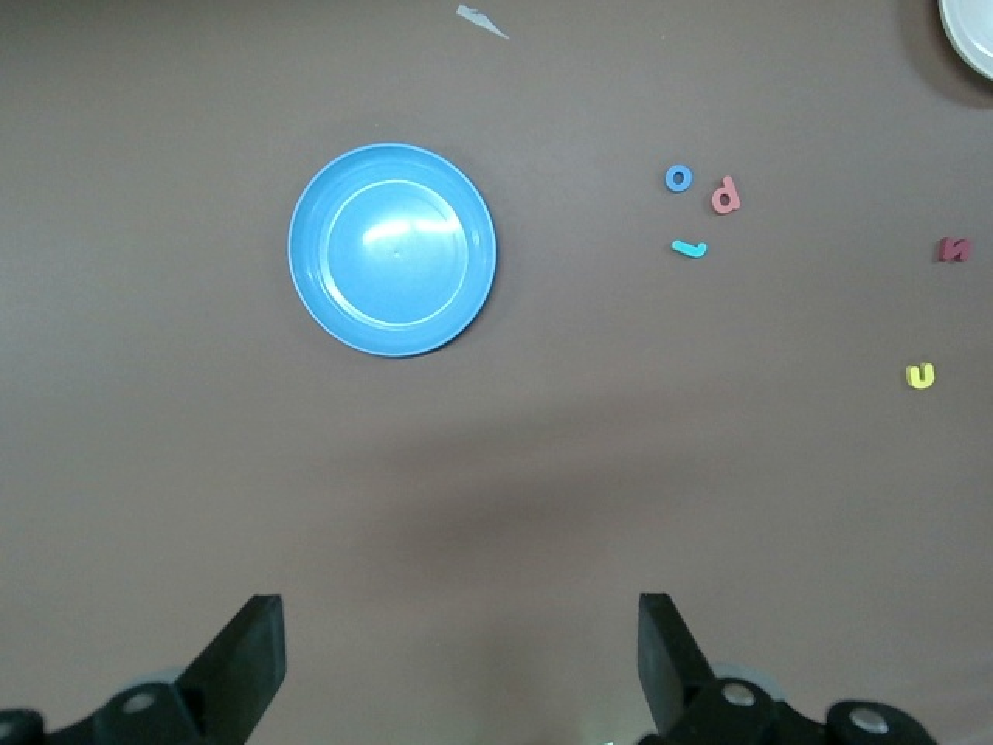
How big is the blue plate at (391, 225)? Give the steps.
Actual span ≈ 20.0 cm
Edge pixels: (392, 143), (392, 356)
Span in the image = 356 − 143 = 213 px
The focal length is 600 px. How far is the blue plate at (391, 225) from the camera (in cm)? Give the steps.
Depth = focal length × actual span / span in the image = 600 × 20.0 / 213 = 56.3 cm
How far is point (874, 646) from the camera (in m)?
0.65
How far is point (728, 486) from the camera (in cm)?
62.6
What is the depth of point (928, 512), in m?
0.63
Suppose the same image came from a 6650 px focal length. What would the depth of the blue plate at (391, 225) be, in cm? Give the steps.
Depth = focal length × actual span / span in the image = 6650 × 20.0 / 213 = 624.4 cm
